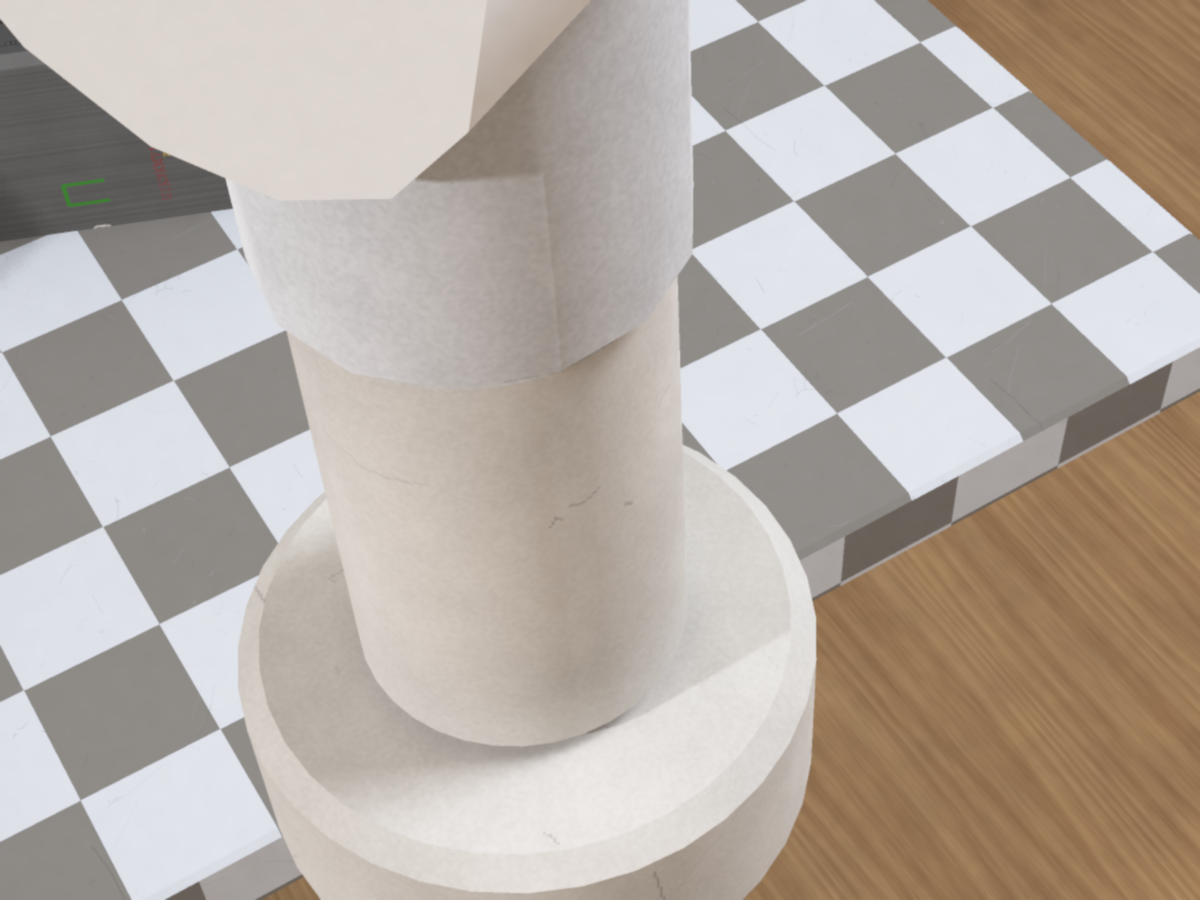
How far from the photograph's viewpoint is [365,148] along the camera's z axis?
0.591 feet

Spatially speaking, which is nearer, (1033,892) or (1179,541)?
(1033,892)

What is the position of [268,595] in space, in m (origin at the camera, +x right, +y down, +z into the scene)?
(-0.048, 0.021, 0.308)

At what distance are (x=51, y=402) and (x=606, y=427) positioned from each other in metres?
0.459

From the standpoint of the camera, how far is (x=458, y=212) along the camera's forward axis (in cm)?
20.7

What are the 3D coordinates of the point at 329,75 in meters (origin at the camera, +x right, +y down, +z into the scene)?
(-0.022, -0.031, 0.175)

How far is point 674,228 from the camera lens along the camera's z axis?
0.753 feet

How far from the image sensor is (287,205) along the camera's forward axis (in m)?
0.214

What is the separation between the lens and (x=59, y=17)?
0.192 meters

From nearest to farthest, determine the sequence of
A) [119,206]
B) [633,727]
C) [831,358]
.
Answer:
[633,727] < [831,358] < [119,206]

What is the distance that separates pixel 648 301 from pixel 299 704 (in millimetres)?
96

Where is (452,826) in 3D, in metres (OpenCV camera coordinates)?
(-0.020, 0.050, 0.282)

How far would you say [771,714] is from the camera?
291 mm

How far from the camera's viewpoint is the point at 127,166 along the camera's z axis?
69.7 cm

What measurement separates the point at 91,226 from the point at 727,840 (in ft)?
1.585

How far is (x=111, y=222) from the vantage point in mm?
715

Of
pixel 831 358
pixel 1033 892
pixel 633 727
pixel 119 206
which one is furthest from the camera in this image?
pixel 1033 892

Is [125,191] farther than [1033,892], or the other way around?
[1033,892]

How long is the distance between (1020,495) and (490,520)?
1589 millimetres

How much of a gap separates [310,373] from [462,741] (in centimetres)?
7.0

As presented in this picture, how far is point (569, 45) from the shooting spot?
0.644ft

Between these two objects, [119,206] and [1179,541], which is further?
[1179,541]

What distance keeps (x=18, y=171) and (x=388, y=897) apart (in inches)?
18.08
